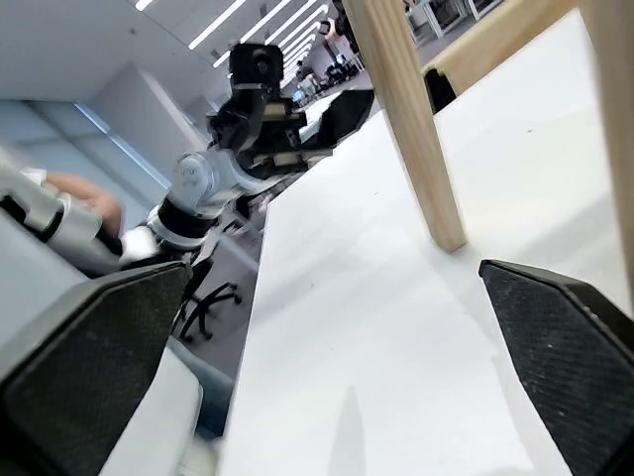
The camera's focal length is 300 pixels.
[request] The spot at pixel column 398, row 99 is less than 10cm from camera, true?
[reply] Nope
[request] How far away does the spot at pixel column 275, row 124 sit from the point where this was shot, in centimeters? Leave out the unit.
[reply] 27.3
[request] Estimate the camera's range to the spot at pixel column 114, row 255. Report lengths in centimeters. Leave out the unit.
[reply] 34.8
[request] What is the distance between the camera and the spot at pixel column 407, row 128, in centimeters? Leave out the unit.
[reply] 18.6
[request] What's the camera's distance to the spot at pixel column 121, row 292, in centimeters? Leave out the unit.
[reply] 6.7
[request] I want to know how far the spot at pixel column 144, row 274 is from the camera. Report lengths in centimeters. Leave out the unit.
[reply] 7.7
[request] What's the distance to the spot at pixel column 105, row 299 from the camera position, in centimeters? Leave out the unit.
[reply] 6.3
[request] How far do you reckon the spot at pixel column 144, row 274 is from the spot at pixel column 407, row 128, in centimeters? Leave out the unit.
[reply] 16.8
